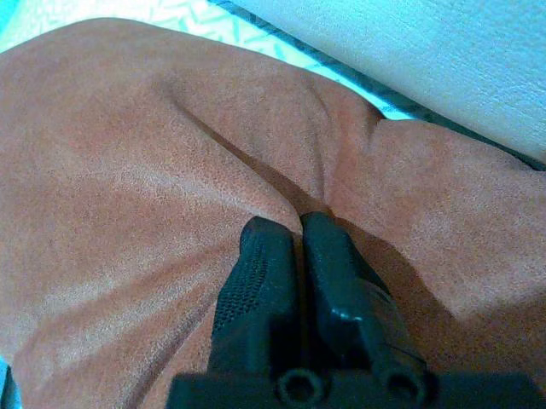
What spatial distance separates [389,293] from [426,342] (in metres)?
0.03

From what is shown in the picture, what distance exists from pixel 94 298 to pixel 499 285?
120 mm

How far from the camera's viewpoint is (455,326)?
0.277ft

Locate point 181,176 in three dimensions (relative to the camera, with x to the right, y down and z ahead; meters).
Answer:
(-0.030, -0.008, 0.112)

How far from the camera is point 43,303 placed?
126mm

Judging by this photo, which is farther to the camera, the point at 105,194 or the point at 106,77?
the point at 106,77

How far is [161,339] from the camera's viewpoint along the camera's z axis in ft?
0.32

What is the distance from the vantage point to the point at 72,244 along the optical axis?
12.3 centimetres

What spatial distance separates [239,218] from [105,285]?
0.167ft

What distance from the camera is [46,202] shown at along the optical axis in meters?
0.13

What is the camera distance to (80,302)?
116 mm

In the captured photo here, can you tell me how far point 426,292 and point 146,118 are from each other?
10.6 cm

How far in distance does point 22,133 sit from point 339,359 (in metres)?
0.16

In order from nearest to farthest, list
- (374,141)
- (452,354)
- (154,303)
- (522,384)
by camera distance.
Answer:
(522,384) → (452,354) → (154,303) → (374,141)

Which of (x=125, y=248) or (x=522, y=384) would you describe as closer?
(x=522, y=384)

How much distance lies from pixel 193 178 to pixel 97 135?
45 millimetres

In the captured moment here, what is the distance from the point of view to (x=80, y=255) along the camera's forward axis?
12.0cm

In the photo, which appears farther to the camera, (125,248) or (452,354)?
(125,248)

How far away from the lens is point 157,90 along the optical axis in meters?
0.13

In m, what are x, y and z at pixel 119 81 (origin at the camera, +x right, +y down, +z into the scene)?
(-0.062, -0.048, 0.138)

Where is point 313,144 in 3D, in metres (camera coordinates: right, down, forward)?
(0.014, -0.020, 0.122)

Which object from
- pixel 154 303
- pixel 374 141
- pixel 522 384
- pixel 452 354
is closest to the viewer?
pixel 522 384

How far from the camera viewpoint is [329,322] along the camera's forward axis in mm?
64
